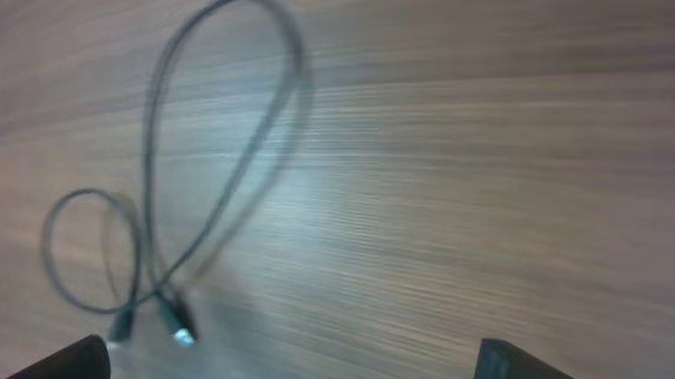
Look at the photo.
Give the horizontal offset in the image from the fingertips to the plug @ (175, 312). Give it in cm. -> left 9.8 cm
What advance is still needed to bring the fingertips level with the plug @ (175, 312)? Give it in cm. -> roughly 17.5 cm
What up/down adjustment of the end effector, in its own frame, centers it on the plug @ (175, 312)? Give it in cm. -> down 12.7 cm
